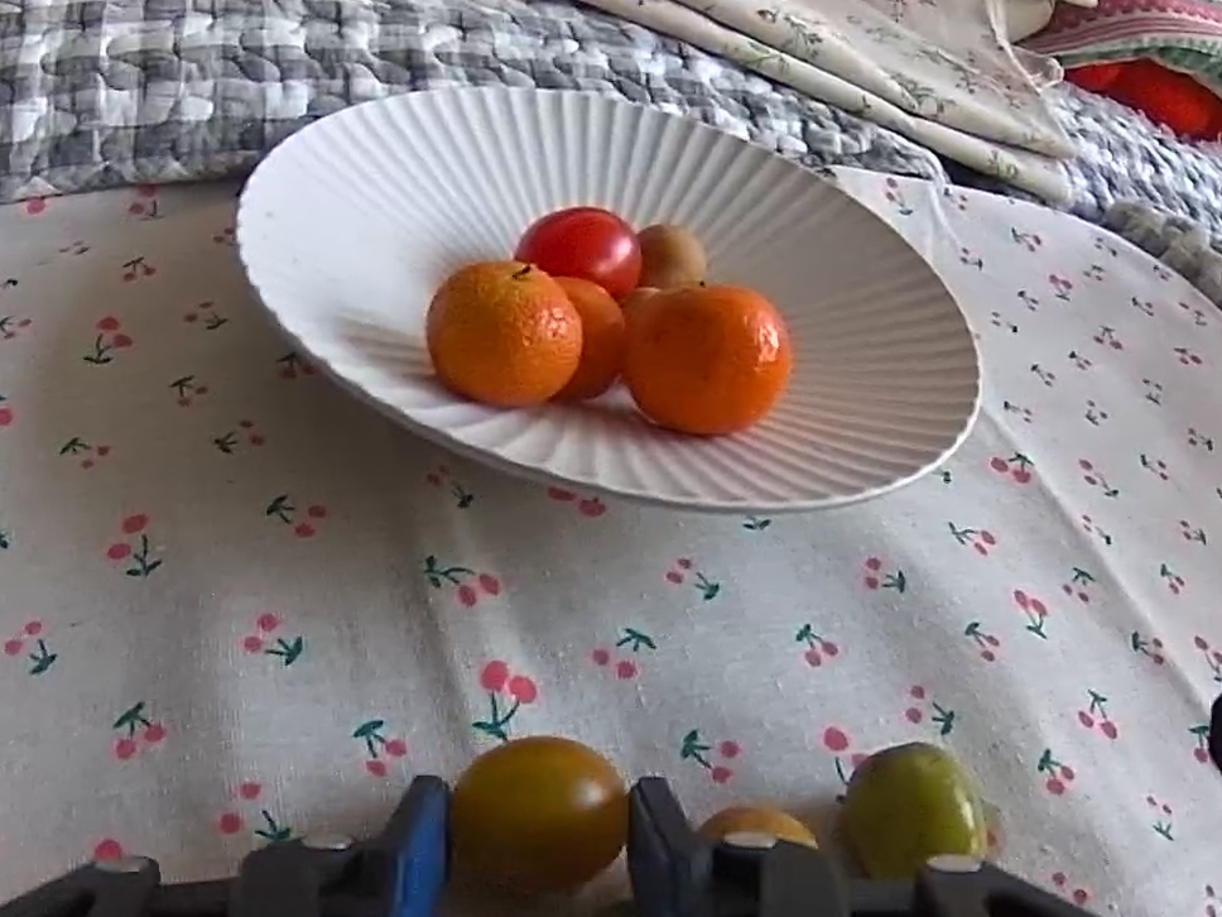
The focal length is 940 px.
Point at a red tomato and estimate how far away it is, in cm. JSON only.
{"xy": [580, 251], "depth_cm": 26.1}
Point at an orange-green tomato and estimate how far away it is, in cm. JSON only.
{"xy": [539, 826], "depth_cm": 14.1}
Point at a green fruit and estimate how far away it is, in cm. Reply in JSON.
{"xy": [912, 809], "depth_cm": 17.0}
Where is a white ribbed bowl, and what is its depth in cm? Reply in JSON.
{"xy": [351, 234], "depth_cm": 25.4}
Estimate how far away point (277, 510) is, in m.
0.212
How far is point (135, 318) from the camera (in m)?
0.252
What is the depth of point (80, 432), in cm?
22.2
